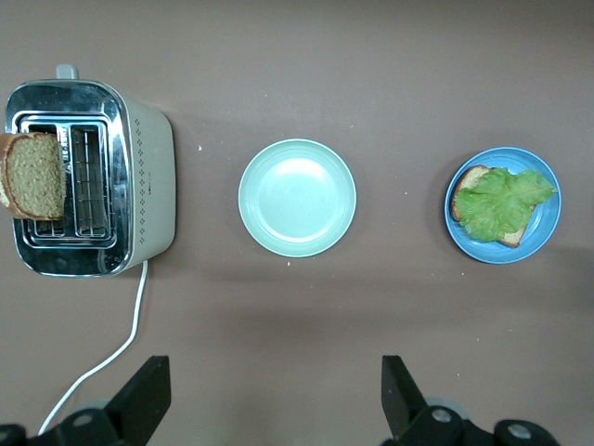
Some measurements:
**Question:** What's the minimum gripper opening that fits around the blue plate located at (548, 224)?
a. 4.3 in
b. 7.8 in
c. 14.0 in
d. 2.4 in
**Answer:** b

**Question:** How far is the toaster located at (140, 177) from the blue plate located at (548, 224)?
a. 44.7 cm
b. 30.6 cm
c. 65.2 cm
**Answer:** c

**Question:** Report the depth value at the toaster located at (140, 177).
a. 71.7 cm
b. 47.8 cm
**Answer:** b

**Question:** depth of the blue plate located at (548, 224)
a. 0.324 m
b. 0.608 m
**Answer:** b

